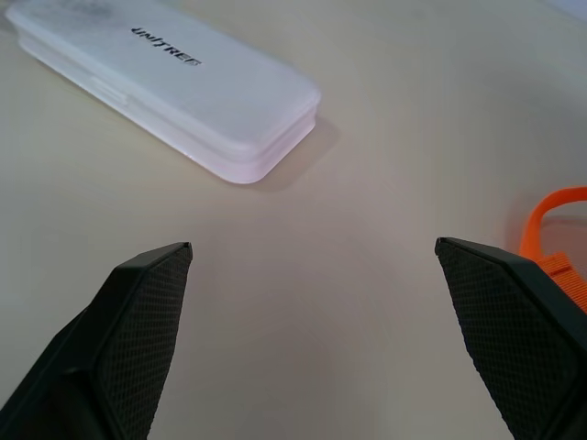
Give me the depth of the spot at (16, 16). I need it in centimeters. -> Roughly 19.0 centimeters from the viewpoint.
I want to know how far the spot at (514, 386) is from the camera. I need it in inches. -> 2.7 inches.
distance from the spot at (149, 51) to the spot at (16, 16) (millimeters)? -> Somewhere around 75 millimeters.
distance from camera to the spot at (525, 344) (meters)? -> Looks like 0.065 meters.
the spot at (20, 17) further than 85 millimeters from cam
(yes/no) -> Yes
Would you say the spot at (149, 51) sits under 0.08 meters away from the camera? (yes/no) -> No
